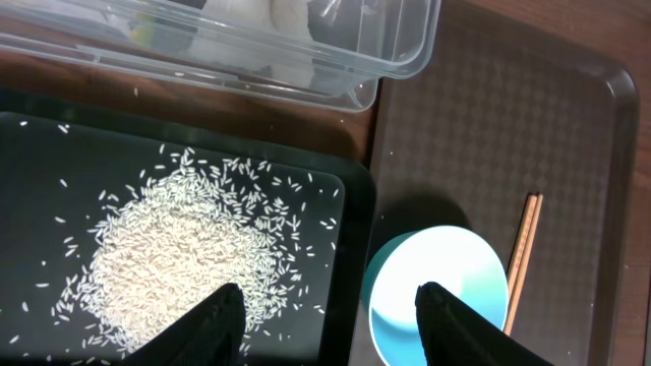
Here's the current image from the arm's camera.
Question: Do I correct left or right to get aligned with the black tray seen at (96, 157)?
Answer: left

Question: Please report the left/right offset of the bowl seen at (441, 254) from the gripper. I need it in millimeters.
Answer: right 97 mm

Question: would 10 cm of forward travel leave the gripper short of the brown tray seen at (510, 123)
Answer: yes

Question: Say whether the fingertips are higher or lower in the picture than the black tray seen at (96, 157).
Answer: lower

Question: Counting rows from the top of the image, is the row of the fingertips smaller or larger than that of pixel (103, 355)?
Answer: smaller

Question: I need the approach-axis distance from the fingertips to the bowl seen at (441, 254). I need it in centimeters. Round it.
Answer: 15 cm

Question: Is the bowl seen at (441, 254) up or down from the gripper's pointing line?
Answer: down

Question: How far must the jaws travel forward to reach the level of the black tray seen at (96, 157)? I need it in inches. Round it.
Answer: 5 in

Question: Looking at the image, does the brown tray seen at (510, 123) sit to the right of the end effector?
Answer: yes

